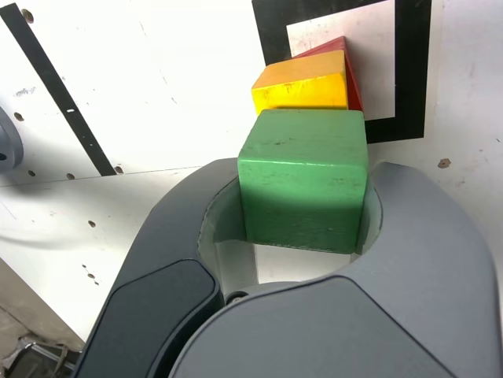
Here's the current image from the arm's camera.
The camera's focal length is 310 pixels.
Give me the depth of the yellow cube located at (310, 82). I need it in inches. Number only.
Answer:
5.0
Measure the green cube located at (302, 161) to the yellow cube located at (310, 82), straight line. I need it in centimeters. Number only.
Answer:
5.0
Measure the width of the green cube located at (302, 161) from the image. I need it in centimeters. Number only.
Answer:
3.9
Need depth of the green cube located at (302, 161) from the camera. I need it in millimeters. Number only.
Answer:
94
